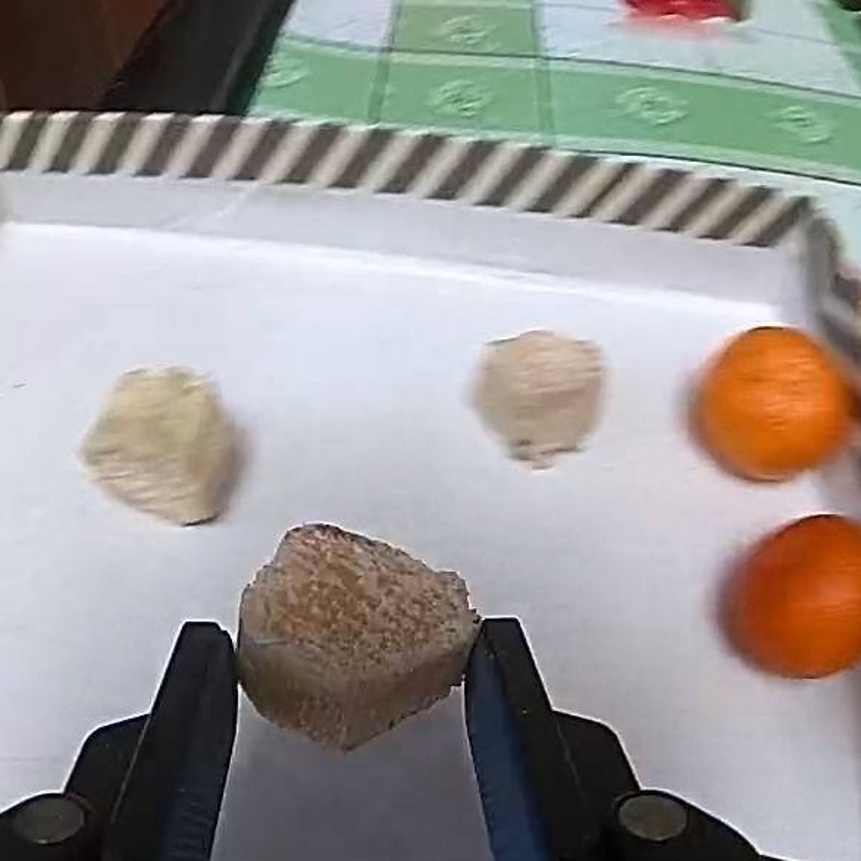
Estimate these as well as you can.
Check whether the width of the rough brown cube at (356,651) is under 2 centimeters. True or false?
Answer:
false
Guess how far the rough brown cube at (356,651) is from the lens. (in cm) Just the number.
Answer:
11.0
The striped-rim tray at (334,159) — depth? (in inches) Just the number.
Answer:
8.5
